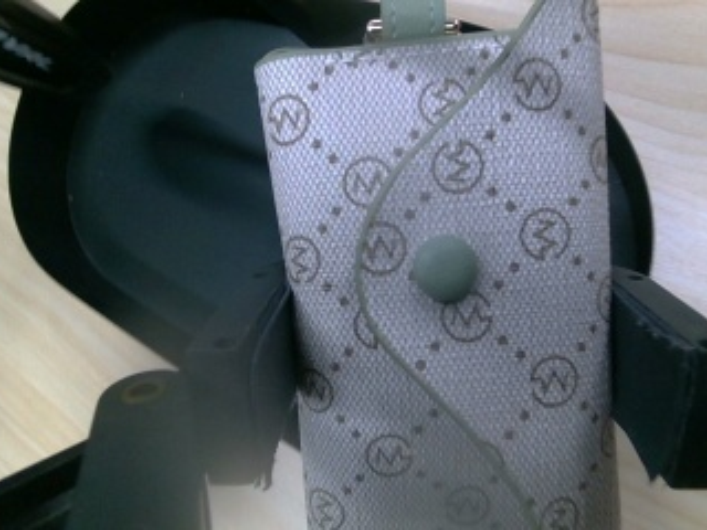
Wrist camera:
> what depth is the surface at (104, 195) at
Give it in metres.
0.265
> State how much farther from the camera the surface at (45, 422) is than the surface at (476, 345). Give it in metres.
0.192
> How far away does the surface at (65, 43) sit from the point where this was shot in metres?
0.213
